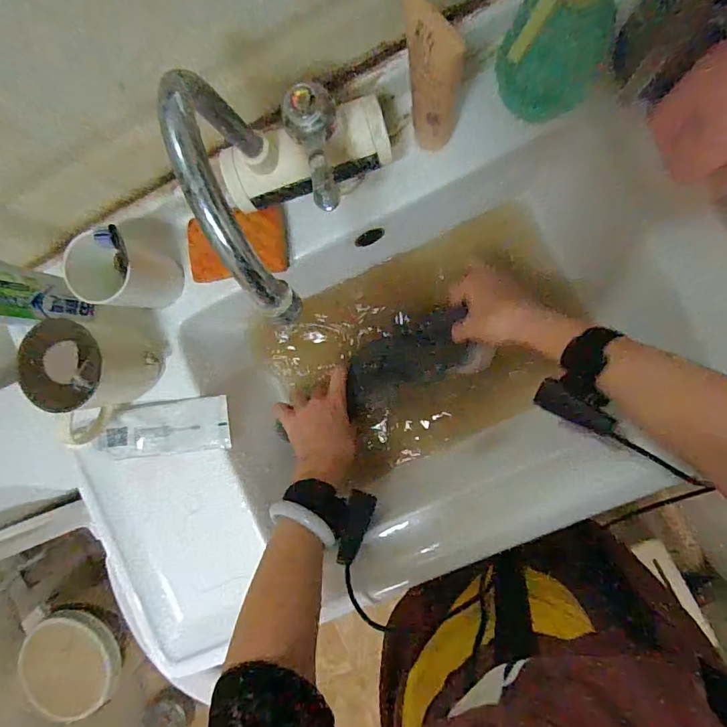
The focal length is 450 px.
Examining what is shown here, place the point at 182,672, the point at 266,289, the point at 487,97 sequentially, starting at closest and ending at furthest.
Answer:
the point at 266,289
the point at 487,97
the point at 182,672

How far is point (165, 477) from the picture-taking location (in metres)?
0.505

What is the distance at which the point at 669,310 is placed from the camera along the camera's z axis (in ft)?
1.429

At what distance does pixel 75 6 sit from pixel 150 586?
1.697 ft

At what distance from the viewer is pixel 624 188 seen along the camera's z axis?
43.5cm

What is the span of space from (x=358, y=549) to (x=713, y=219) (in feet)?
1.457

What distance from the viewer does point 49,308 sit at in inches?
16.82

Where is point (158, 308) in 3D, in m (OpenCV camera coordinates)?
(-0.221, -0.059, 0.489)

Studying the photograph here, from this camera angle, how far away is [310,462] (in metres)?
0.481

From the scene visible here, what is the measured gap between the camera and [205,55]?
334 millimetres

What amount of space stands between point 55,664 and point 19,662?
0.263ft

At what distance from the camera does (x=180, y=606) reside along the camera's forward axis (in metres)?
0.496

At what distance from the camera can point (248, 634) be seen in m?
0.355

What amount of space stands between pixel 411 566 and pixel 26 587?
1.099 meters

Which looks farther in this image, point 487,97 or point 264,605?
point 487,97

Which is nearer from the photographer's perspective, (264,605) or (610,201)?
(264,605)

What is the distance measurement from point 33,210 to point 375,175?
319 millimetres

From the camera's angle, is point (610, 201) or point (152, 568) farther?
point (152, 568)

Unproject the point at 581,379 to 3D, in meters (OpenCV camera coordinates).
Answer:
(0.197, 0.015, 0.411)

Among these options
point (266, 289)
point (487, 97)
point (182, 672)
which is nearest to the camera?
point (266, 289)

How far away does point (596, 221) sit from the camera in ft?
1.544

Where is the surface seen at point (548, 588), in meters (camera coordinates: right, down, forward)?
(0.184, 0.224, 0.453)

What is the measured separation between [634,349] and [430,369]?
0.247 metres
